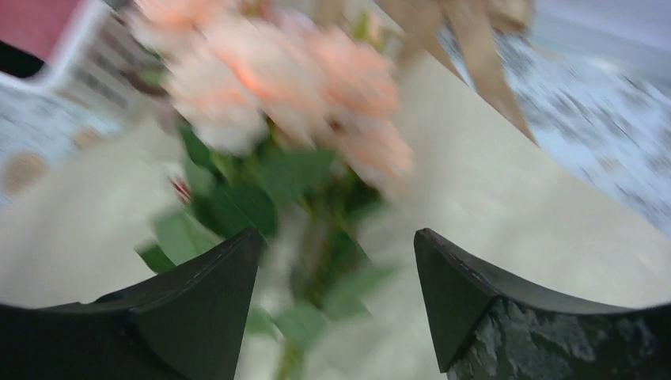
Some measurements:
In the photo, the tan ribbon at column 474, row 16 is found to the right of the gripper.
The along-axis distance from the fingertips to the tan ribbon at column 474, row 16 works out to 177 millimetres.
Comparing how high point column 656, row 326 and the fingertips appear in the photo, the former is lower.
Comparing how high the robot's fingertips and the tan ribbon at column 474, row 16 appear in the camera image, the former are lower.
